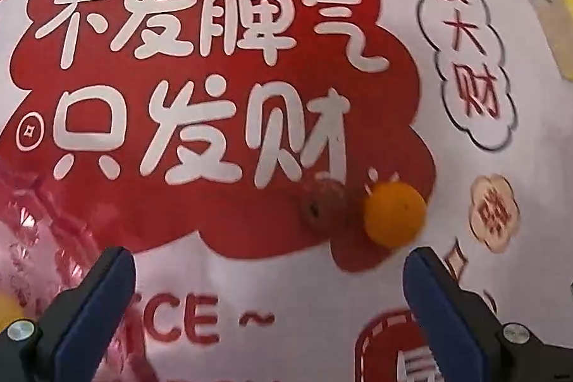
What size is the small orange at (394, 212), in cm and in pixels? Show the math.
Actual span ≈ 3.9 cm
Opposite edges: (383, 246), (404, 183)
Span in pixels = sqrt((404 - 383)^2 + (246 - 183)^2) = 66 px
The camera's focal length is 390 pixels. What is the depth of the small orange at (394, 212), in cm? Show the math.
Depth = focal length * actual span / span in pixels = 390 * 3.9 / 66 = 23.0 cm
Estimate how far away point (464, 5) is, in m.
0.313
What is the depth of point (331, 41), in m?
0.287
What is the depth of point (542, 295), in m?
0.230
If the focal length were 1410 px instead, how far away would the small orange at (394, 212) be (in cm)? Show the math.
Depth = focal length * actual span / span in pixels = 1410 * 3.9 / 66 = 83.3 cm
